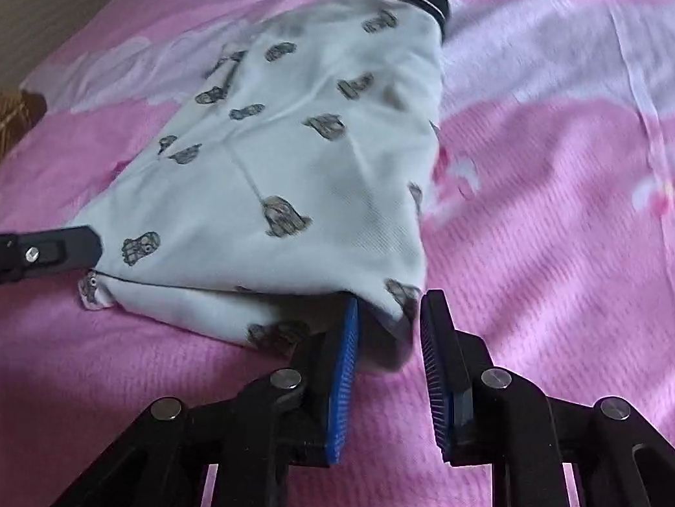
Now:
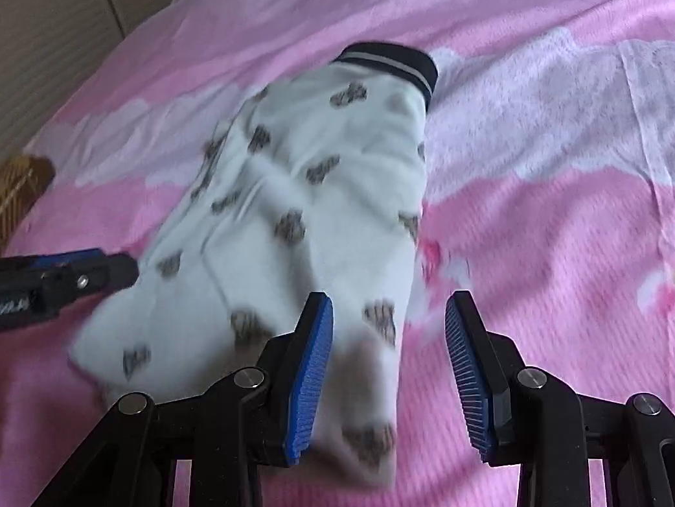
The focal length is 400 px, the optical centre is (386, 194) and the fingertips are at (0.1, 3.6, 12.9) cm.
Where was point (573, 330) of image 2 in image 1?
[576, 222]
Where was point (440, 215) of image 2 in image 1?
[445, 128]
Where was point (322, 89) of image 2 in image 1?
[349, 15]
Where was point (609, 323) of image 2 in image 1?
[608, 218]
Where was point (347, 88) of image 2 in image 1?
[378, 16]
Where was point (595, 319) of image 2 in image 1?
[595, 215]
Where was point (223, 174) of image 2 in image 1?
[242, 84]
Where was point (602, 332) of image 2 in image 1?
[602, 226]
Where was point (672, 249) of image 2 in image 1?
[660, 164]
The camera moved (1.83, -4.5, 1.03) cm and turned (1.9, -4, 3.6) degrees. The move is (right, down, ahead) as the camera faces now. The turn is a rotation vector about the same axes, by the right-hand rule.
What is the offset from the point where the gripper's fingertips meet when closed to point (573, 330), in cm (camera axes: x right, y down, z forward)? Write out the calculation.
Same point in image 1: (576, 222)
Lens distortion: too large to triangulate
Estimated depth ~ 14.4 cm
Right of the camera ~ 7.7 cm
Down from the camera ~ 5.6 cm
From the fingertips = (right, down, depth) - fingertips = (7.7, 5.6, 14.4) - (0.1, 3.6, 12.9) = (7.6, 2.0, 1.5) cm
Between the fingers? no
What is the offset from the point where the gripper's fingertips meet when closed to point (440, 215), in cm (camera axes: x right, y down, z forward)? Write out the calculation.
Same point in image 1: (445, 128)
Lens distortion: small
Corrected for the turn = (445, 128) rotated by (-1.9, 4, -3.6) degrees = (470, 136)
Parallax in y = 136 - 215 = -79 px
Pixels from centre = 136 - 194 = -58 px
Depth = (focal length * move down - pixels from centre * move ahead) / parallax = (400 * (-4.5) - (-58) * 1.03) / (-79) = (-1800 - (-59.74)) / (-79) = -1740.26 / (-79) = 22.0 cm
Right of the camera = (x - centre x) * depth / focal length = (440 - 386) * 22.0 / 400 = 3.0 cm
Down from the camera = (y - centre y) * depth / focal length = (215 - 194) * 22.0 / 400 = 1.2 cm
From the fingertips = (right, down, depth) - fingertips = (3.0, 1.2, 22.0) - (0.1, 3.6, 12.9) = (2.9, -2.4, 9.1) cm
Between the fingers? no
